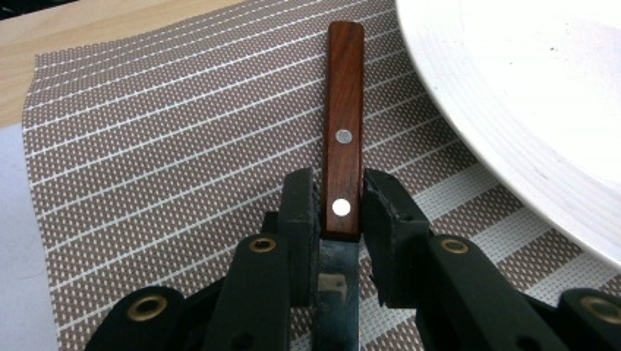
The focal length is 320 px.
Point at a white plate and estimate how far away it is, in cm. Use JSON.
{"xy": [516, 59], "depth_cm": 13.8}
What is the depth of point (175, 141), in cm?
12.2
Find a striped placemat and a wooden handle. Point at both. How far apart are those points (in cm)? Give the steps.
Striped placemat: pixel (173, 113), depth ≈ 12.7 cm
Wooden handle: pixel (346, 32), depth ≈ 12.9 cm
Gap in the image plane ≈ 7.7 cm
Depth gap = 12.9 - 12.7 = 0.2 cm
Total distance = sqrt(gap in the image plane^2 + depth gap^2) = sqrt(7.7^2 + 0.2^2) = 7.7 cm
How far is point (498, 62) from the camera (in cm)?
13.6
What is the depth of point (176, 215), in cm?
11.0
